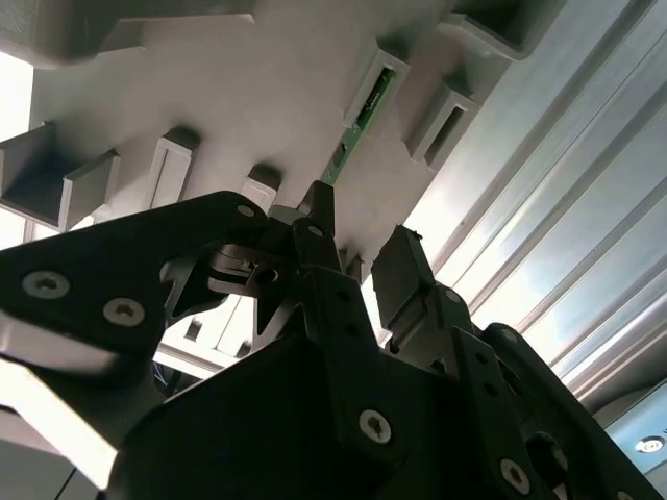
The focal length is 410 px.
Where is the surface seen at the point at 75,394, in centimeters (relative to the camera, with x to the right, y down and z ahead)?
(-4.1, 2.3, 6.5)

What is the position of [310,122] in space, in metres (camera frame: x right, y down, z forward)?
(-0.011, -0.063, 0.210)

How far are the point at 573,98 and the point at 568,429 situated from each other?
171 millimetres

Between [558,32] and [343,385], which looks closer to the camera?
[343,385]

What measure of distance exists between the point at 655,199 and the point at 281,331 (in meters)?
0.234

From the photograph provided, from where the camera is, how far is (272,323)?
10.6 centimetres

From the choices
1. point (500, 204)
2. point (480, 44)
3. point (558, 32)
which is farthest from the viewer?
point (500, 204)

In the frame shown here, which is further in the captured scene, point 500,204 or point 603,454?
point 500,204

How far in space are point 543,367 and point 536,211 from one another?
5.75 inches

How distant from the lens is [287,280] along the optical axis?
0.112 m

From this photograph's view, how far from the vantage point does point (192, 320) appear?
29.5cm

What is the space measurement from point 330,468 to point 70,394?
42 millimetres

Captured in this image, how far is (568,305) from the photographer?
26.8 cm

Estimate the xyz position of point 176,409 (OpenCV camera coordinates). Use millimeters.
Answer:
(-24, 25, 62)

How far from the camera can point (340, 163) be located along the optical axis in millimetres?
202

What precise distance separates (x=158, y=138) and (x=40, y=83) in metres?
0.062

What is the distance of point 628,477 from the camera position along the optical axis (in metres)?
0.085

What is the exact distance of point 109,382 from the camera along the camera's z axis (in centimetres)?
6.7

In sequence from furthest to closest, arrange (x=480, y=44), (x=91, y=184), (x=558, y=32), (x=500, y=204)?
(x=500, y=204) > (x=91, y=184) > (x=558, y=32) > (x=480, y=44)

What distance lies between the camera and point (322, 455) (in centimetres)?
6.3

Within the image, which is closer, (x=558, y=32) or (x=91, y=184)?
(x=558, y=32)

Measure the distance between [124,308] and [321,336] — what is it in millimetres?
35

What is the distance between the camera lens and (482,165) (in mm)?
223
